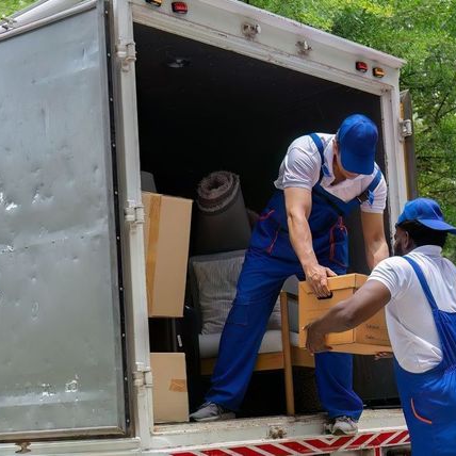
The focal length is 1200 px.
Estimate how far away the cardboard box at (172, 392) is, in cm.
516.4
